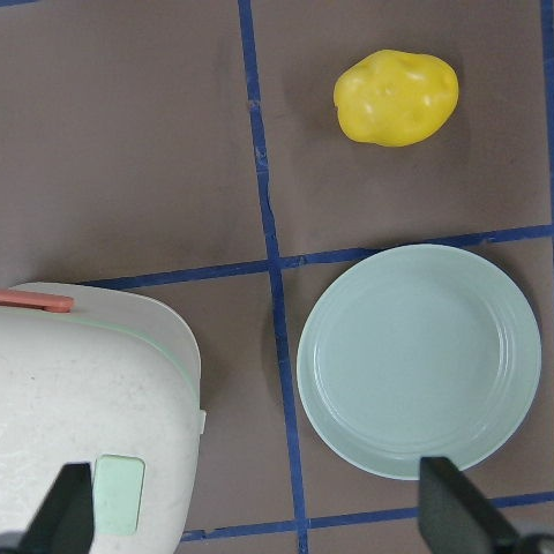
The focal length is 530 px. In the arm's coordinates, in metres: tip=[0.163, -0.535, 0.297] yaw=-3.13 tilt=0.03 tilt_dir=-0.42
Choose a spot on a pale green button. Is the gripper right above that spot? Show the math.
Pale green button: at (119, 473)
Going straight down, the gripper lands at: (237, 316)
Gap right in the picture ≈ -0.068 m
Gap up in the picture ≈ -0.056 m
Picture right, in the arm's axes = (cos(yaw), sin(yaw)) = (cos(-3.13), sin(-3.13)) = (-1.000, -0.012)
Picture up, in the arm's axes = (-sin(yaw), cos(yaw)) = (0.012, -1.000)
Move = gap right × picture right + gap up × picture up = -0.068 × (-1.000, -0.012) + (-0.056) × (0.012, -1.000) = (0.067, 0.057) m
New position = tip + move = (0.163, -0.535) + (0.067, 0.057) = (0.230, -0.478) m
Distance to move = √(0.067² + 0.057²) = 0.088 m
Lined up (within 0.02 m)? 0.088 ≥ 0.02, so no
